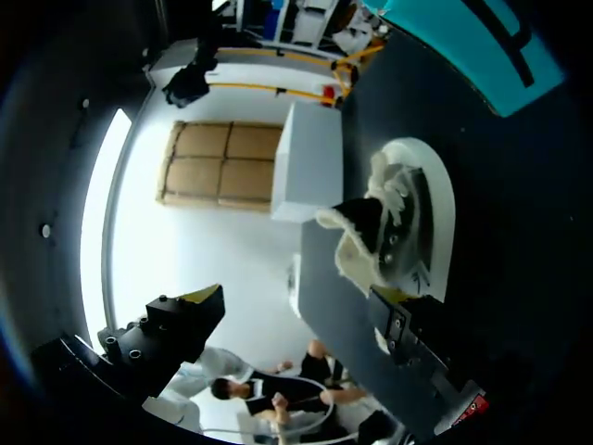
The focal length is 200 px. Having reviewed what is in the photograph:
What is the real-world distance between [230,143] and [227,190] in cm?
43.2

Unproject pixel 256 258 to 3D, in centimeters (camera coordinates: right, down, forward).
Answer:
(-33.4, 31.5, 157.3)

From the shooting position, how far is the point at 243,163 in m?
1.533

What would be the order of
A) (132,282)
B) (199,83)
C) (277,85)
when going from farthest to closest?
(277,85)
(132,282)
(199,83)

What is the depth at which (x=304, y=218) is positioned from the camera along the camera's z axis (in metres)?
0.687

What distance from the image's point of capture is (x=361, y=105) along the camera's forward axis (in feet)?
1.245

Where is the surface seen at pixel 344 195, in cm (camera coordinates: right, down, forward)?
(11.3, -5.9, 46.0)

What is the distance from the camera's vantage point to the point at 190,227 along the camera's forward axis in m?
1.493

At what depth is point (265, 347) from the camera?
58.50 inches

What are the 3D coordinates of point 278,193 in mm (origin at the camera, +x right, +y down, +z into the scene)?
(-74, -106, 784)

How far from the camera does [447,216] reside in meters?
0.155

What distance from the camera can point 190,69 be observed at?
1024 millimetres

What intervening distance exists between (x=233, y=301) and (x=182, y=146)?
4.733ft

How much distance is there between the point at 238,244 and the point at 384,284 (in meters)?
1.523

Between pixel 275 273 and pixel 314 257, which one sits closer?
pixel 314 257

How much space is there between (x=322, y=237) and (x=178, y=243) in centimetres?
139.9

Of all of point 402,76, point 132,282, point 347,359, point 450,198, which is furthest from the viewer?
point 132,282

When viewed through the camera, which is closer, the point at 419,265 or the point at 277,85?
the point at 419,265

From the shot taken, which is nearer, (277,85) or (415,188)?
(415,188)

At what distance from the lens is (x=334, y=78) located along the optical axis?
5.649ft

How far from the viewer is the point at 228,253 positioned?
1.531 meters

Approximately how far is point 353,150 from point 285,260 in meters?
1.315

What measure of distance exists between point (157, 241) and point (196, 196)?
0.569 metres
